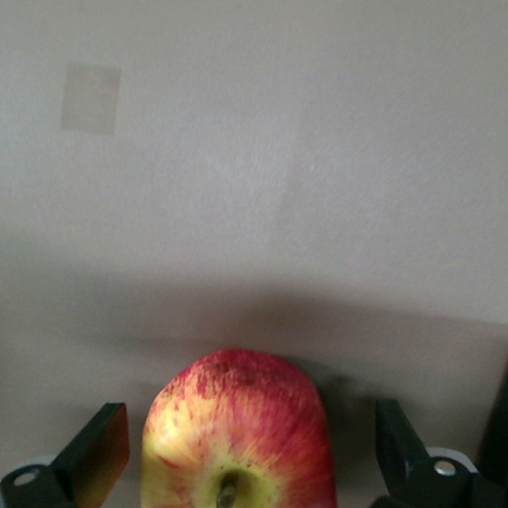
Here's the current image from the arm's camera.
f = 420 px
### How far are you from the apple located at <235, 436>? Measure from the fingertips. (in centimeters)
That's about 3.4 centimeters.

